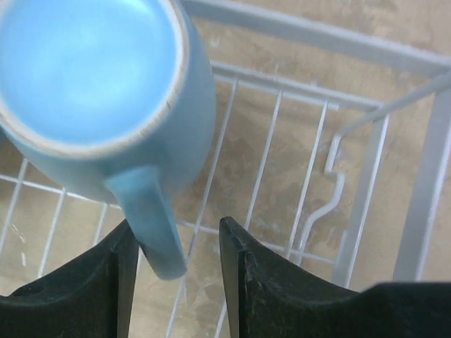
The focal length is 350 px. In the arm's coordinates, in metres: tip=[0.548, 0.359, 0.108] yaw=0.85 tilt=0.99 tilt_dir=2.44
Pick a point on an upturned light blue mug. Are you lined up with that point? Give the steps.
Upturned light blue mug: at (91, 69)
Where the gripper would land if it went straight down: (178, 223)
Error right in the picture ≈ -0.021 m
Error up in the picture ≈ 0.042 m
Picture right, in the arm's axes = (cos(yaw), sin(yaw)) = (cos(0.85), sin(0.85)) = (0.660, 0.751)
Picture up, in the arm's axes = (-sin(yaw), cos(yaw)) = (-0.751, 0.660)
Move = error right × picture right + error up × picture up = -0.021 × (0.660, 0.751) + 0.042 × (-0.751, 0.660) = (-0.045, 0.012) m
Goal = tip + move = (0.548, 0.359) + (-0.045, 0.012) = (0.503, 0.371) m
Length of the move = √((-0.045)² + 0.012²) = 0.047 m
Lined up (within 0.02 m)? 0.047 ≥ 0.02, so no
